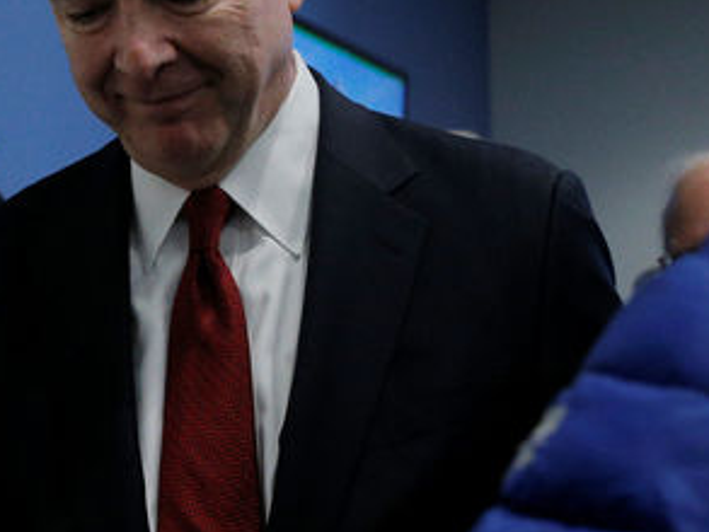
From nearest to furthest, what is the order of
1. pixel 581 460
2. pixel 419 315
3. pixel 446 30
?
pixel 581 460 → pixel 419 315 → pixel 446 30

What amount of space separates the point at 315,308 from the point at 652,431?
0.79 m

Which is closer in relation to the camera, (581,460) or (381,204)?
(581,460)

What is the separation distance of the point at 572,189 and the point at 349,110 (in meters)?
0.21

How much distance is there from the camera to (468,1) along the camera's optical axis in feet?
22.3

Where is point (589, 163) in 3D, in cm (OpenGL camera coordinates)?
(116, 51, -709)

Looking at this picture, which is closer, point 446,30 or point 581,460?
point 581,460

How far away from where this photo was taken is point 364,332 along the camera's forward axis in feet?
3.84

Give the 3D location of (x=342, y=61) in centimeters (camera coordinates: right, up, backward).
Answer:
(-3, 68, -491)

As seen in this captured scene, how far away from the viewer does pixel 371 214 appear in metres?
1.23

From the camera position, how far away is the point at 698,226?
2.35m

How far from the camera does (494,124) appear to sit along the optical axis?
723 centimetres

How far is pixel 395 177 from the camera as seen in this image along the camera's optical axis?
1255 millimetres

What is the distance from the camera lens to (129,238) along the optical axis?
1.29 m

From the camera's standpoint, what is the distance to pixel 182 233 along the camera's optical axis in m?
1.28

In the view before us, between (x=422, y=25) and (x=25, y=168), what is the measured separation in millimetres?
3096

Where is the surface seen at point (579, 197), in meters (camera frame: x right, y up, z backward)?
(0.20, 0.06, -1.27)

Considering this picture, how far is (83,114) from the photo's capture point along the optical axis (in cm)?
335

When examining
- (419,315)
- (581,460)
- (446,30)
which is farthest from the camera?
(446,30)

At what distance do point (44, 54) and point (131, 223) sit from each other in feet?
6.51

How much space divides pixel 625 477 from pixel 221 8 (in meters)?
0.93

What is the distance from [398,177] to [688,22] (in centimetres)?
609
